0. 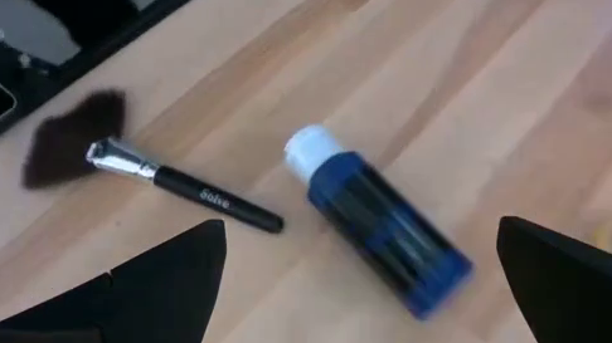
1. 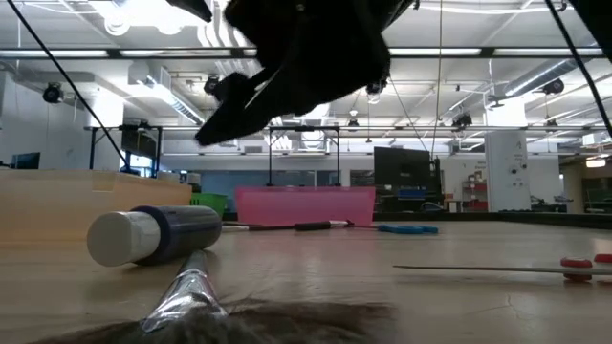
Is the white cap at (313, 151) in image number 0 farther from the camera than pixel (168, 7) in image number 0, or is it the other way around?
pixel (168, 7) in image number 0
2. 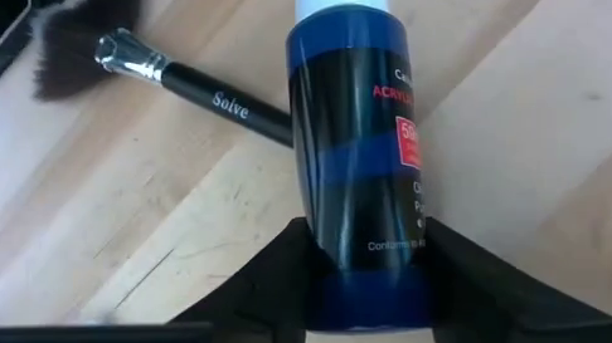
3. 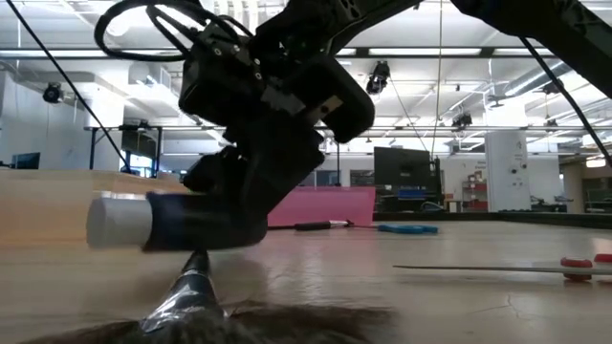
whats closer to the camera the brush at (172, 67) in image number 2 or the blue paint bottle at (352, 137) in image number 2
blue paint bottle
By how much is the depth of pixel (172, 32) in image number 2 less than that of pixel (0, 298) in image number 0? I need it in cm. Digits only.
2.8
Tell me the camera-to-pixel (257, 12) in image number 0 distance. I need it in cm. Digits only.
28.0
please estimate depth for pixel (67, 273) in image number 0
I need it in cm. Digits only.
21.0
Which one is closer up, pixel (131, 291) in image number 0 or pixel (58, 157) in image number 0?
pixel (131, 291) in image number 0
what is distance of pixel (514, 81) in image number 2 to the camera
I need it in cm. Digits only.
11.7
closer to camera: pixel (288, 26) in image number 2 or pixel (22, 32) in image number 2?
pixel (288, 26) in image number 2
